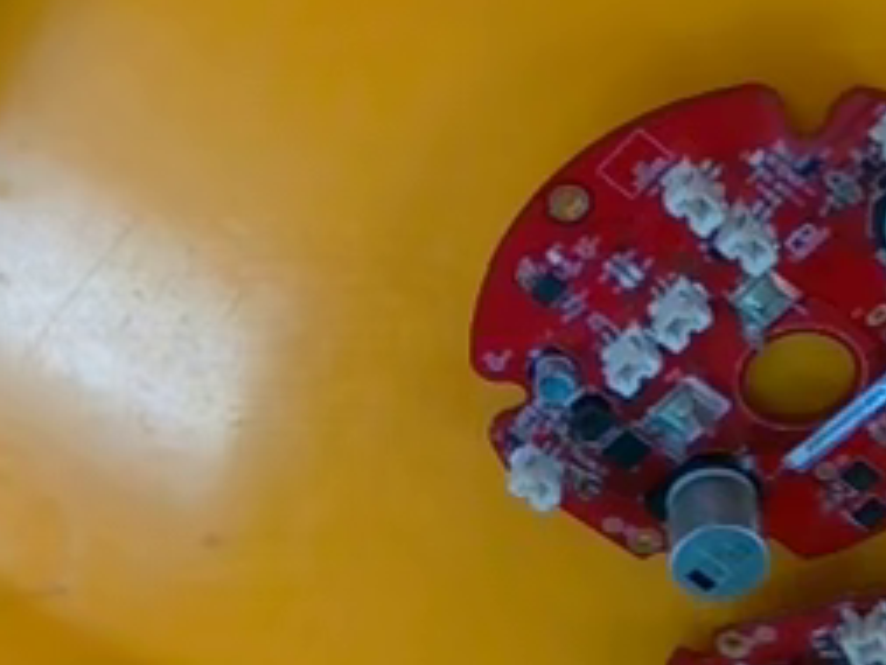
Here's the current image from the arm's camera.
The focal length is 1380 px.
From where the picture was taken, the silver cylinder seen at (716, 526) is about 21.7 cm away.
To fit around the silver cylinder seen at (716, 526), the fingers should spread 1.4 cm.
Physically, the silver cylinder seen at (716, 526) is about 2.0 cm in length.
